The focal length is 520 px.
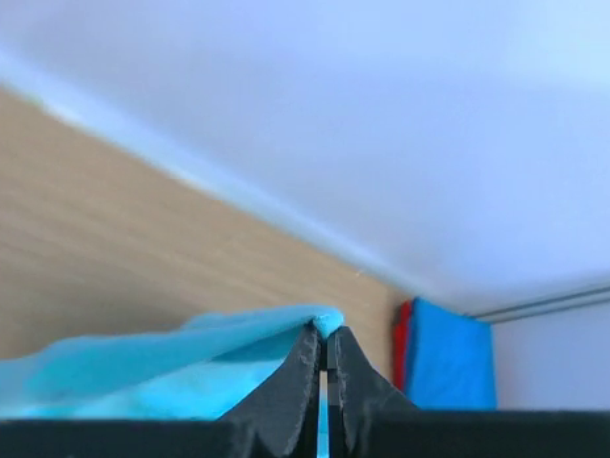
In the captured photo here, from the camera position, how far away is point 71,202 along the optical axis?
0.585m

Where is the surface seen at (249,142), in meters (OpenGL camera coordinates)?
(-0.070, 0.108, -0.668)

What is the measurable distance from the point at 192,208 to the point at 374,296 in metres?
0.356

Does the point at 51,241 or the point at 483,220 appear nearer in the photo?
the point at 51,241

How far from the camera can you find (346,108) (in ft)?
1.946

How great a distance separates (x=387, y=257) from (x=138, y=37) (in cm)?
53.0

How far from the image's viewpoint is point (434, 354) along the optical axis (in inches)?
33.20

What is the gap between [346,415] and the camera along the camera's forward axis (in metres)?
0.079

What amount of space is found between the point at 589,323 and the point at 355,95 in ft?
2.154

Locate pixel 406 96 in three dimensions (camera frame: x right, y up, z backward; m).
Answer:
(0.111, 0.143, -0.566)

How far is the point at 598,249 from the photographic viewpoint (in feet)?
2.604

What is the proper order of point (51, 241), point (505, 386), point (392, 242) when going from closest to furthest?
point (51, 241)
point (392, 242)
point (505, 386)

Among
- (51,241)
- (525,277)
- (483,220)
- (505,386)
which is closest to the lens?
(51,241)

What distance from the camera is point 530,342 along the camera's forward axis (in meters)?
0.982

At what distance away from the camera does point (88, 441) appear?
0.033m

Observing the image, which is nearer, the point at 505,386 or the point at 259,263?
the point at 259,263

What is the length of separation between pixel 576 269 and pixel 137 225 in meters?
0.710

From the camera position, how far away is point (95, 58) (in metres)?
0.575

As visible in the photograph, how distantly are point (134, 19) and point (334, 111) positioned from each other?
0.223 metres

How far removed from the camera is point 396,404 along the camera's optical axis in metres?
0.083

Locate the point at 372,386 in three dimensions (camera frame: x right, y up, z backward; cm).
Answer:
(1.2, -2.9, -9.2)

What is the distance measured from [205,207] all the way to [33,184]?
0.208m

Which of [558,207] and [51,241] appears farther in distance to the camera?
[558,207]
